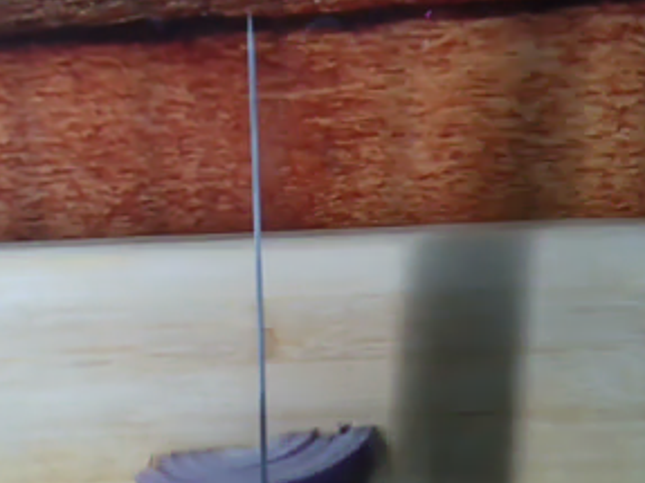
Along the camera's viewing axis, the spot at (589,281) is 313 mm out.
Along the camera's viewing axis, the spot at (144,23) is 316 mm out.
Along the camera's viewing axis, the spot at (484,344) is 317 mm out.
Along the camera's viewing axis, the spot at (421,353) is 318 mm out.
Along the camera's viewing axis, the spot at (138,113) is 322 mm out.
